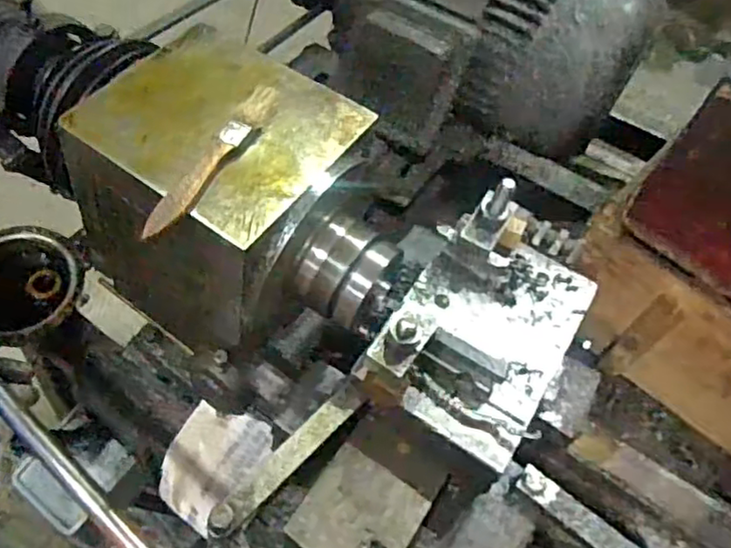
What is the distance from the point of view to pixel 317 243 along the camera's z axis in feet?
1.480

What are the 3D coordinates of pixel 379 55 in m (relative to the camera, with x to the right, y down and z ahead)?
(0.012, -0.223, 0.648)

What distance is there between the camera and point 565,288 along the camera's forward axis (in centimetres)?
52.9

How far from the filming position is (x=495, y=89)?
0.652m

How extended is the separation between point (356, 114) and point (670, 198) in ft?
0.930

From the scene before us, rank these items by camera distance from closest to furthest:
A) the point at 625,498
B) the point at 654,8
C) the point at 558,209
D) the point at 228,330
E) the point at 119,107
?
the point at 119,107, the point at 228,330, the point at 625,498, the point at 654,8, the point at 558,209

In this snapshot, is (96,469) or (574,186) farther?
(574,186)

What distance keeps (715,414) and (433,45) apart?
0.425 meters

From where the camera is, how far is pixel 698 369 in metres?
0.655

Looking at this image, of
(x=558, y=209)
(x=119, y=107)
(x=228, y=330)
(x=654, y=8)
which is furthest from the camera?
(x=558, y=209)

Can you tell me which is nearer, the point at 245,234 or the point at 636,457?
the point at 245,234

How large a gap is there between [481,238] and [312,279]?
0.134 meters

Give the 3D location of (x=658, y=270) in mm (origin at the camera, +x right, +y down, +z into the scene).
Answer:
(247, -8, 618)

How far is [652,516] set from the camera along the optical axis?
0.548 meters

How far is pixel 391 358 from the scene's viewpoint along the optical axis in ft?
1.390

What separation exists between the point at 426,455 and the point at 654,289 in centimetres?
28.5

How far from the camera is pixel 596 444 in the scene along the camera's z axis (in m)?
0.562

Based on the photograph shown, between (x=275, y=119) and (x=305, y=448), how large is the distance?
225 mm

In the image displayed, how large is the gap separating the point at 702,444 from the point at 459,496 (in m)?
0.330

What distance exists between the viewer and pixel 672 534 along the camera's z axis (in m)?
0.542

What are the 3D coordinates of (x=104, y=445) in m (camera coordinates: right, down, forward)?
(-0.268, 0.174, 0.645)

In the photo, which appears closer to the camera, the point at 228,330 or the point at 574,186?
the point at 228,330

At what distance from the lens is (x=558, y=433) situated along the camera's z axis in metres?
0.532
